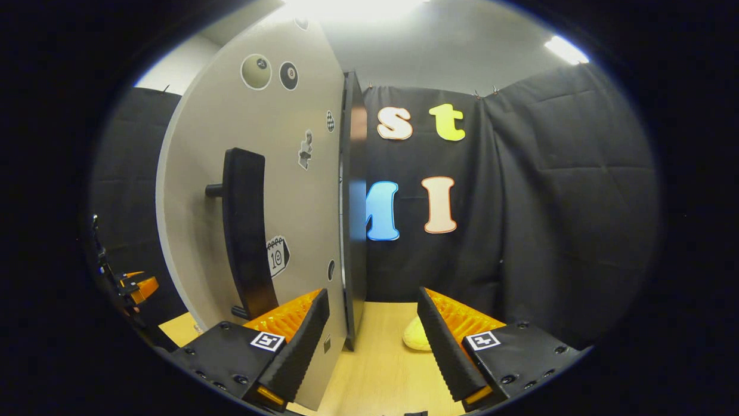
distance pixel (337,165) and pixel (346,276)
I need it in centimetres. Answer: 24.1
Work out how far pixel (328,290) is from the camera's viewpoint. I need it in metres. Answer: 0.281
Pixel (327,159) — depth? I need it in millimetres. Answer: 286
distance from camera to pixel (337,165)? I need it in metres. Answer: 0.328
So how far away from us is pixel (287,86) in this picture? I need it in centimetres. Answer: 15.5
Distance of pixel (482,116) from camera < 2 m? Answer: Yes.
